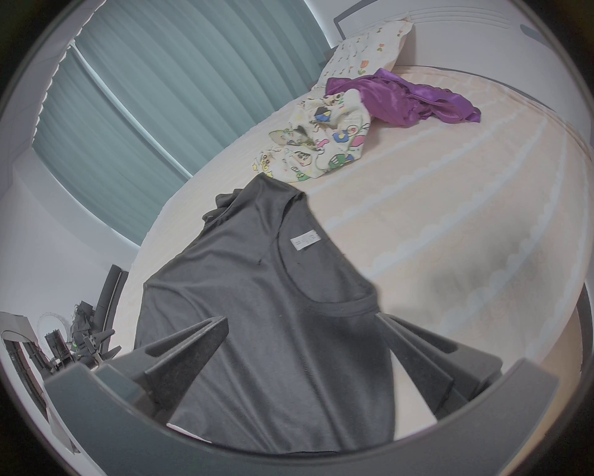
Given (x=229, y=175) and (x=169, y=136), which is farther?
(x=169, y=136)

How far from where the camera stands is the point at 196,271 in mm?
290

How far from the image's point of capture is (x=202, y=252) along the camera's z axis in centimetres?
31.5

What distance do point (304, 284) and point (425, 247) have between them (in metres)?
0.129

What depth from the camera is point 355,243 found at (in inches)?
6.72

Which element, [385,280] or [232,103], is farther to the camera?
[232,103]

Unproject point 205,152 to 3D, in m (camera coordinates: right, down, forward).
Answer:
(-0.882, -0.830, 1.308)

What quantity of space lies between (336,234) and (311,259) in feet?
0.138

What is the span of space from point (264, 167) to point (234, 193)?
0.089 metres

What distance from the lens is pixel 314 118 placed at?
249 millimetres

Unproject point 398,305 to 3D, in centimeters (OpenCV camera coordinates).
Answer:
(8.8, 5.7, 11.8)

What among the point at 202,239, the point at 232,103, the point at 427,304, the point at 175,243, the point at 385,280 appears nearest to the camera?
the point at 427,304

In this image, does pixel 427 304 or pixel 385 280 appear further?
pixel 385 280

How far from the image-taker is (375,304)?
4.92 inches

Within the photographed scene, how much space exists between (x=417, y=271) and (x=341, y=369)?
0.354 ft

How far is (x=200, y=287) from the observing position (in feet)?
0.835

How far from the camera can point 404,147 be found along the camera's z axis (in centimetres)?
21.0

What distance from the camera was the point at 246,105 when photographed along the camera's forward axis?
111.5 centimetres

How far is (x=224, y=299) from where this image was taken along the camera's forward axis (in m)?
0.214

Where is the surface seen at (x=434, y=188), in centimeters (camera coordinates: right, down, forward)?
(16.8, -6.1, 15.2)

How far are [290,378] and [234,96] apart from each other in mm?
1697

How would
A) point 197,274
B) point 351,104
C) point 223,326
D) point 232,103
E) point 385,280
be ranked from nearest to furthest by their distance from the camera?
point 223,326, point 385,280, point 351,104, point 197,274, point 232,103

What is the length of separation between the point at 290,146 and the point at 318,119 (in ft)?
0.307
